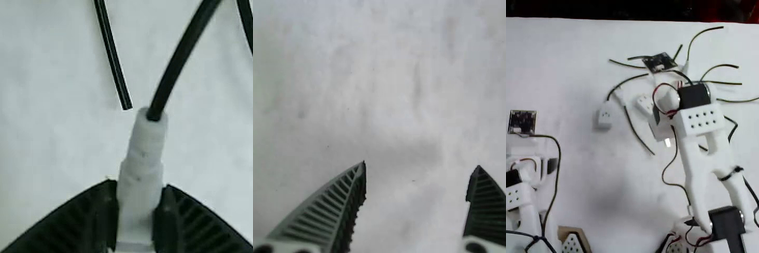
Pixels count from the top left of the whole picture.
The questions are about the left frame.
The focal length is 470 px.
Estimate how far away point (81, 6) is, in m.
0.215
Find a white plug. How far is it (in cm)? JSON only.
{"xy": [144, 146], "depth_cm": 12.1}
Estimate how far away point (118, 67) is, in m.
0.219
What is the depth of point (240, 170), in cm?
24.0
